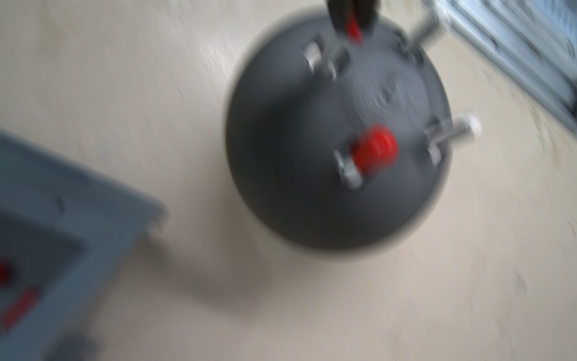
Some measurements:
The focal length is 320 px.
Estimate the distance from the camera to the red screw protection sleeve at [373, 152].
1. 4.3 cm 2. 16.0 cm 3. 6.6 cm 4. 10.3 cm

4. 10.3 cm

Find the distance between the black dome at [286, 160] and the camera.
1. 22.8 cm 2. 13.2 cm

2. 13.2 cm

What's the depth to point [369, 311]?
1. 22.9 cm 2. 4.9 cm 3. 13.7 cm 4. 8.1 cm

1. 22.9 cm

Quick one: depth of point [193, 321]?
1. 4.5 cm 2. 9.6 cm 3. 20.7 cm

3. 20.7 cm

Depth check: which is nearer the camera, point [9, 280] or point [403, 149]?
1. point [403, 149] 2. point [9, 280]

1. point [403, 149]

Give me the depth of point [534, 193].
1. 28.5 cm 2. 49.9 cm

1. 28.5 cm

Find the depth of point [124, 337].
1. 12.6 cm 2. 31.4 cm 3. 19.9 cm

3. 19.9 cm

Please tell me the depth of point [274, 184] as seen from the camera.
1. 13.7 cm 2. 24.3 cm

1. 13.7 cm

